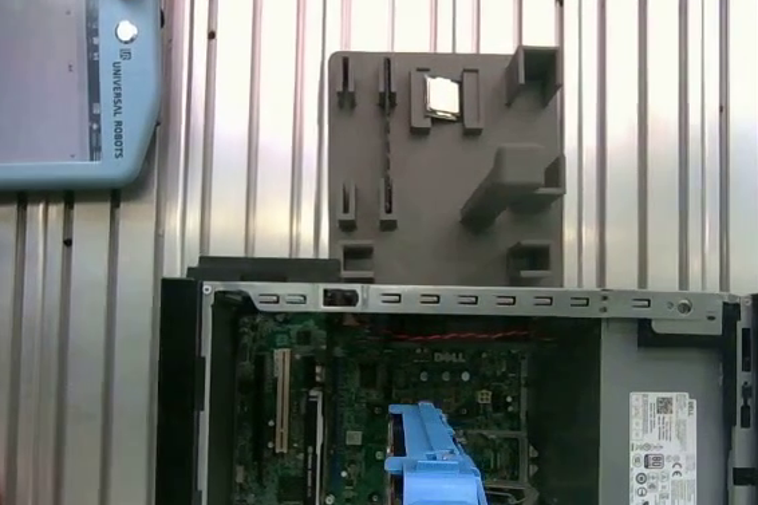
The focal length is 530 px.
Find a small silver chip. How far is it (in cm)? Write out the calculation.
Pixel: (442, 90)
Edges: (442, 78), (442, 118)
Apparent span = 118 - 78 = 40 px
Actual span ~ 3.6 cm
Depth = focal length * actual span / apparent span = 530 * 3.6 / 40 = 47.7 cm
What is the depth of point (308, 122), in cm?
47.8
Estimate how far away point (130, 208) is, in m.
0.468
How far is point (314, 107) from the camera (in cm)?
47.9
